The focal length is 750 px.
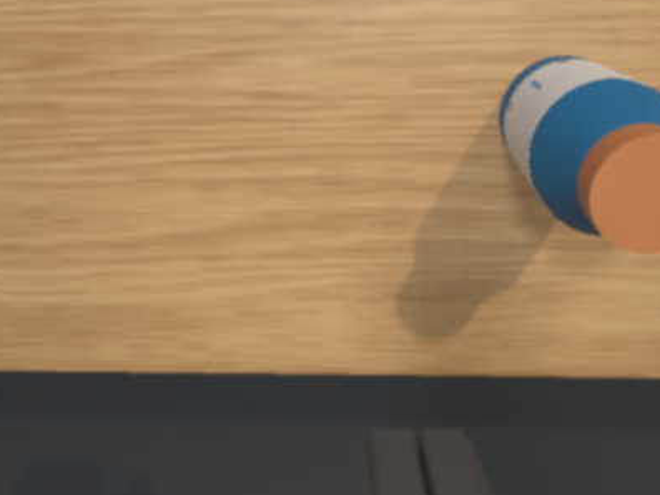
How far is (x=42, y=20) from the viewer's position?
11.26 inches

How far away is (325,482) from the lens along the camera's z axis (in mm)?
597

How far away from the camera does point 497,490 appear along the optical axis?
582mm

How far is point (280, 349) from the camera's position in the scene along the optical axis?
32.7cm

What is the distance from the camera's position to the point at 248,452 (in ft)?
2.092

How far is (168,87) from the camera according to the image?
0.955 ft

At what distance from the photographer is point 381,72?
0.283 metres

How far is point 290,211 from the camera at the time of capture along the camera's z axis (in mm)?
305

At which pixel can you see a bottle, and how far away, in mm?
(609,155), 179 mm
